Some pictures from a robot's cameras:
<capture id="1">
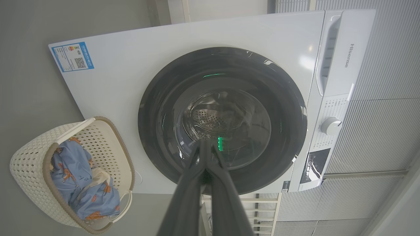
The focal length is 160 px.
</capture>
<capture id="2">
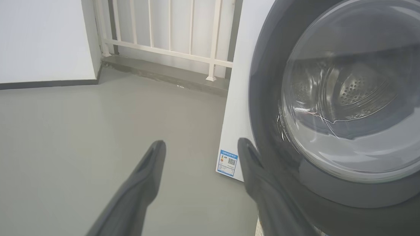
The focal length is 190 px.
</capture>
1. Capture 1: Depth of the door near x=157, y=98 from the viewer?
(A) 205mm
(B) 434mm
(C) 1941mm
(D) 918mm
B
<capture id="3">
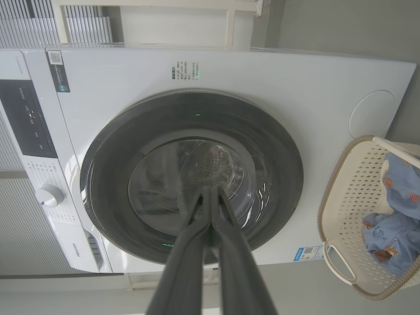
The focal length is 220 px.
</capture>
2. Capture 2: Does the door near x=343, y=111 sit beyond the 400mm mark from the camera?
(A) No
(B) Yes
B
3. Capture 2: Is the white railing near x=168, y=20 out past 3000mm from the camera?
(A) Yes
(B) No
B
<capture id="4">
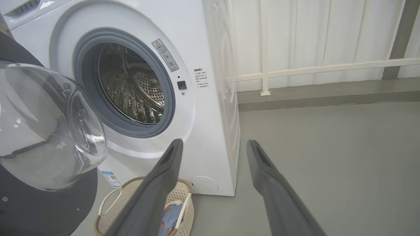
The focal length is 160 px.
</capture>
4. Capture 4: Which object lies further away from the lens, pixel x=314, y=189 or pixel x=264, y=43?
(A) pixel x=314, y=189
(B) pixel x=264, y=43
B
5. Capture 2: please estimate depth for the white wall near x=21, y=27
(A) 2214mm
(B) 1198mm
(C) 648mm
B
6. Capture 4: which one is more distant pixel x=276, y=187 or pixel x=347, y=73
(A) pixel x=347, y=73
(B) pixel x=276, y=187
A
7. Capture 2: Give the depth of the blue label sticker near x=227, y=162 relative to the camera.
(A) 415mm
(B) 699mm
B
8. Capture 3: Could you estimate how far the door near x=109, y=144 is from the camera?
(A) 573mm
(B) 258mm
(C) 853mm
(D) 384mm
D
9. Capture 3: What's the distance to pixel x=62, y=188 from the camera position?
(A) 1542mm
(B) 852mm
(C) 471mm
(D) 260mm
C
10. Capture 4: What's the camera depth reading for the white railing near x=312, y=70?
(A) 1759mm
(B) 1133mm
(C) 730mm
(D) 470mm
B
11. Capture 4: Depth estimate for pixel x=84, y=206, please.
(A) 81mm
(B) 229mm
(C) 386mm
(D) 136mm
C
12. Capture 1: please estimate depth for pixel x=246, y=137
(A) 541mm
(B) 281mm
A
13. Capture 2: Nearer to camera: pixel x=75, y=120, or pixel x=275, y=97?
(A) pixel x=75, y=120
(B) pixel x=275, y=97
B
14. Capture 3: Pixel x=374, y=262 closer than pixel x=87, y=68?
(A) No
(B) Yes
A
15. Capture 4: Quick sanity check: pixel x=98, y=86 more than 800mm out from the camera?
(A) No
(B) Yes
A
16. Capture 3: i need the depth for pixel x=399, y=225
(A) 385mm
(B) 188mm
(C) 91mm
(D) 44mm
A
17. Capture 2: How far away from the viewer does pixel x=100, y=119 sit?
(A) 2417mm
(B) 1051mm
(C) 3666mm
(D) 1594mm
B
